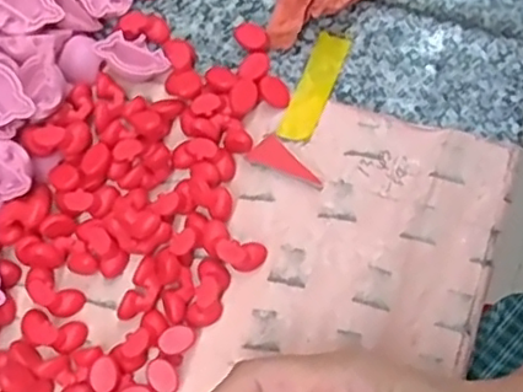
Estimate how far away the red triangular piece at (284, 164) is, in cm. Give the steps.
Endpoints: (246, 154), (322, 184)
Physical span: about 4.1 cm
Span in the image = sqrt((322 - 246)^2 + (184 - 154)^2) = 82 px
Focal length: about 720 px
Distance = focal length * physical span / span in the image = 720 * 4.1 / 82 = 36.0 cm
